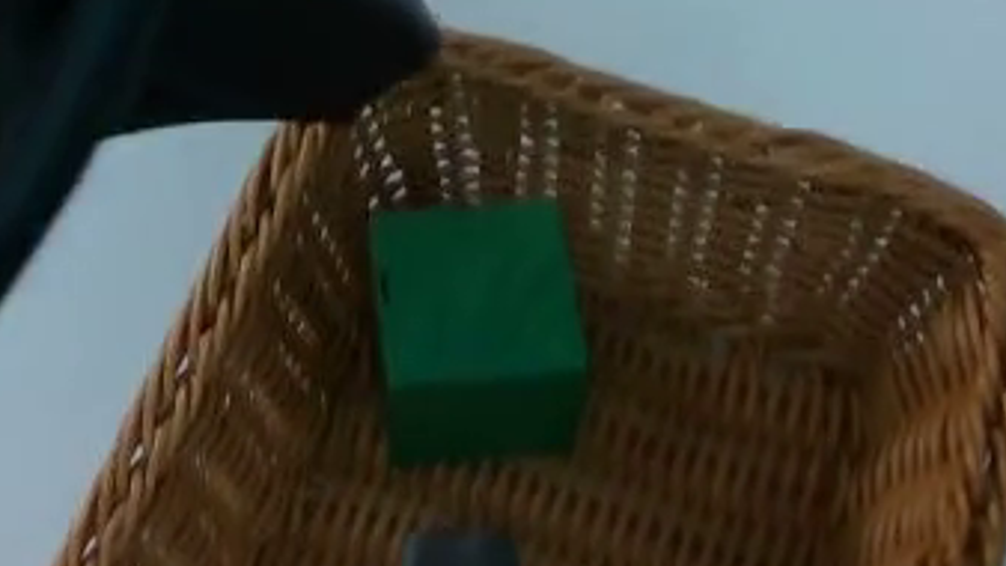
how long is the green cube About 0.067 m, I think.
open gripper how much for the green cube? Around 0.048 m, I'd say.
what is distance between the green cube located at (483, 344) and the basket located at (760, 552) Approximately 0.095 m.
